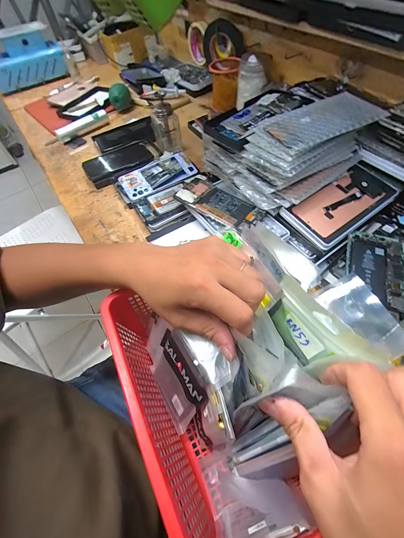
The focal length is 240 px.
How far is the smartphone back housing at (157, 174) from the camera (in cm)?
52.4
